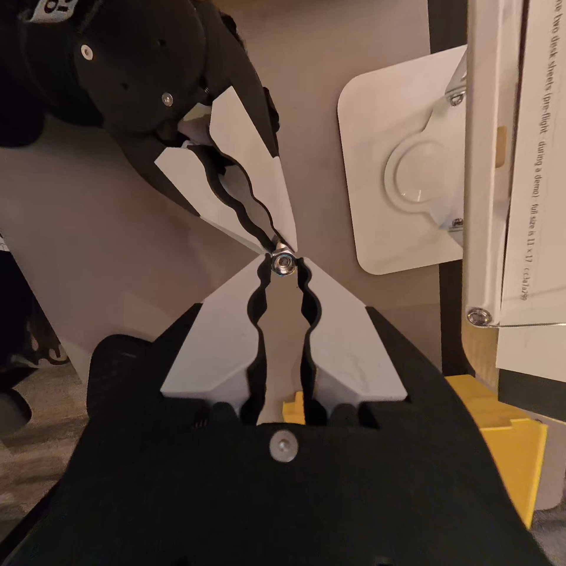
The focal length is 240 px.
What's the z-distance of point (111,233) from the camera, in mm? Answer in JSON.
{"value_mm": 322}
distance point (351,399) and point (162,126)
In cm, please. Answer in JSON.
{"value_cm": 16.8}
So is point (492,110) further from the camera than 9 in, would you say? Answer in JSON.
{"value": false}
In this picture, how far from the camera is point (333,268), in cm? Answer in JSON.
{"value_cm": 32.3}
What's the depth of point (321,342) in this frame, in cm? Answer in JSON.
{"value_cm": 7.9}
